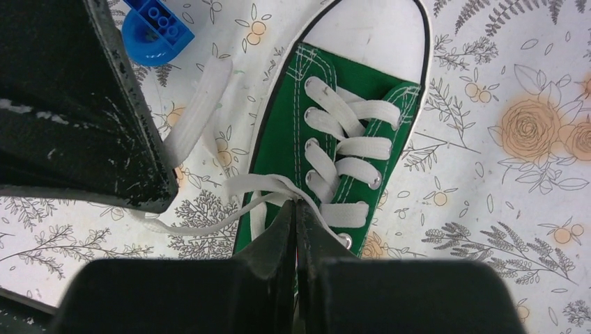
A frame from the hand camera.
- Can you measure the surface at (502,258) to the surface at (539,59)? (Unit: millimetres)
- I'd say 139 millimetres.
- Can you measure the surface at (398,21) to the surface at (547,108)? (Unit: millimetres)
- I'd say 130 millimetres.
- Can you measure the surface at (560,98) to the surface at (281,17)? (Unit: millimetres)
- I'd say 199 millimetres.
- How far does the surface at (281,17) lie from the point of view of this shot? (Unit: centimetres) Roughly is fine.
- It's roughly 20 centimetres from the lens.
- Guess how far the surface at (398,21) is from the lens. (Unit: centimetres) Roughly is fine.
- 16 centimetres or so.
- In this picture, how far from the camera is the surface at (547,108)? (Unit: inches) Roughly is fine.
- Depth: 8 inches.
